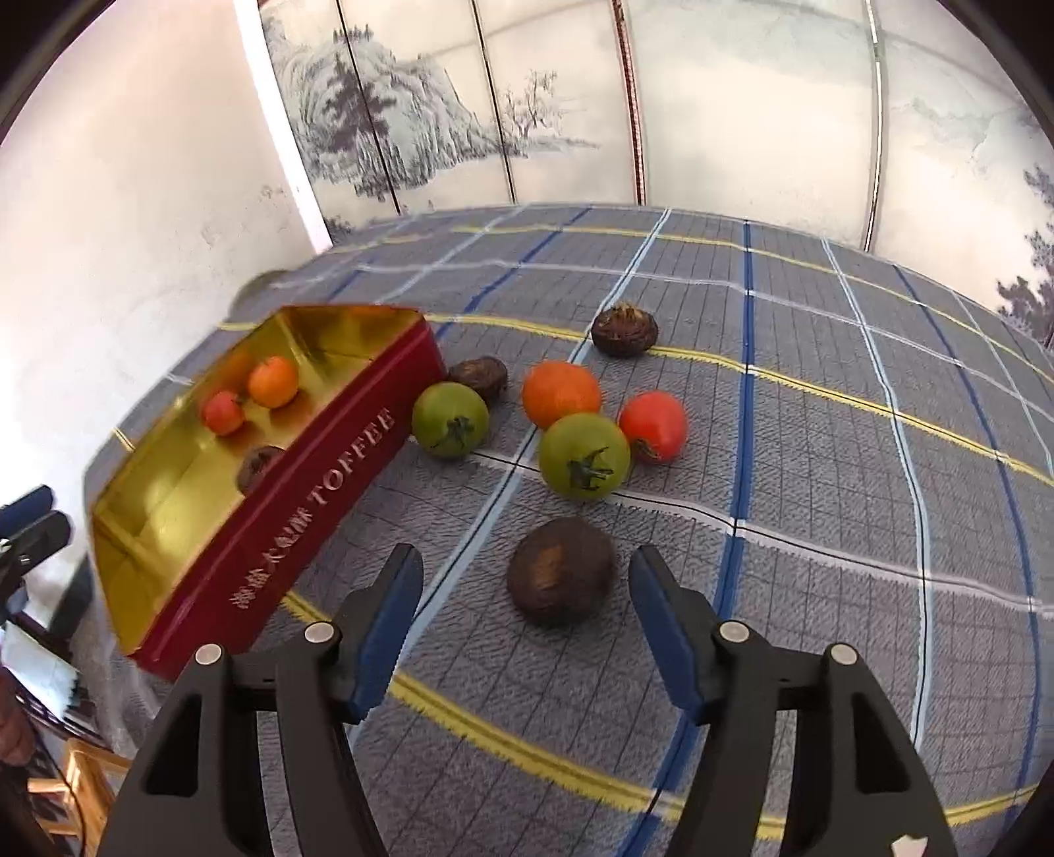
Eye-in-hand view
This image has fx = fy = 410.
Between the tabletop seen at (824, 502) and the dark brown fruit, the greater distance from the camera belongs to the tabletop.
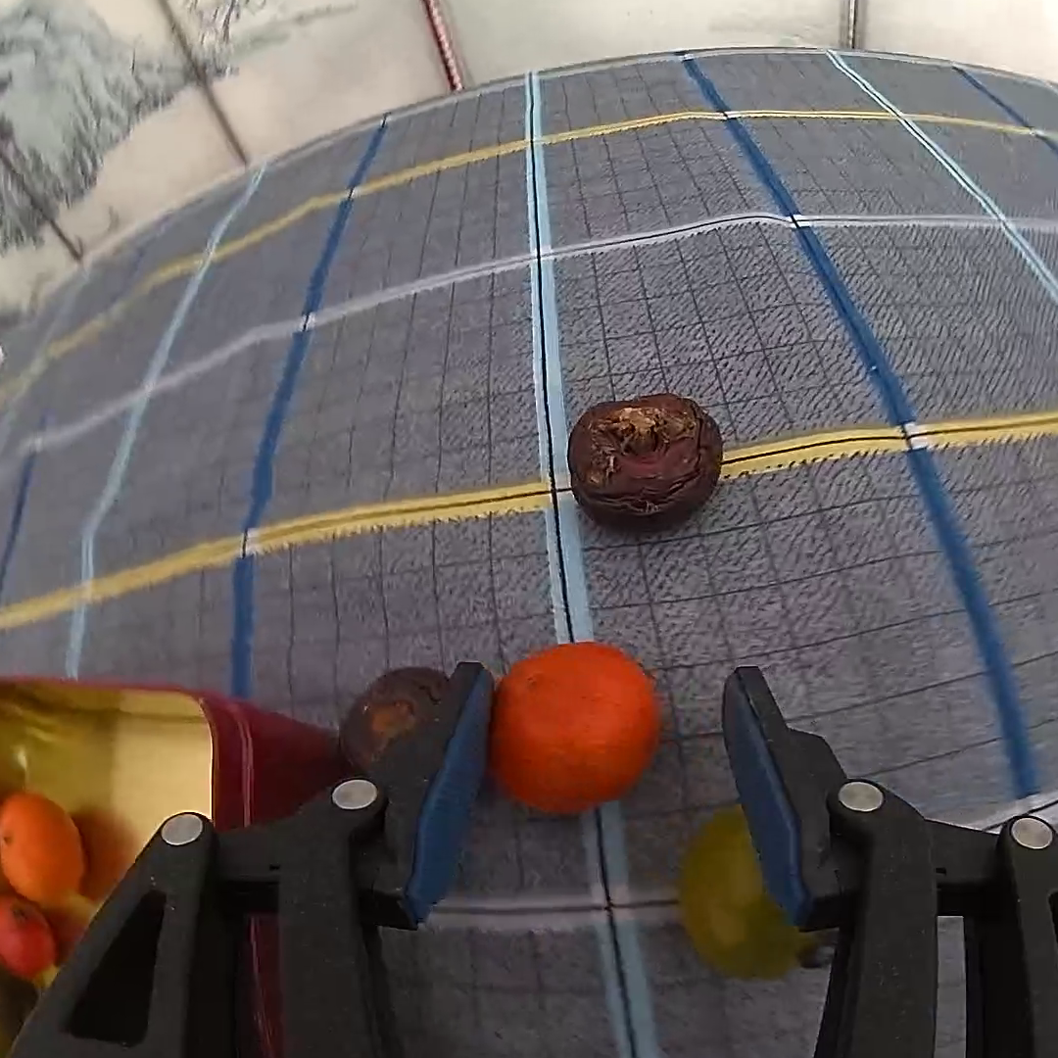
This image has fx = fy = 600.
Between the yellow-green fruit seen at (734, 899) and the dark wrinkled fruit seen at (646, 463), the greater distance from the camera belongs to the dark wrinkled fruit.
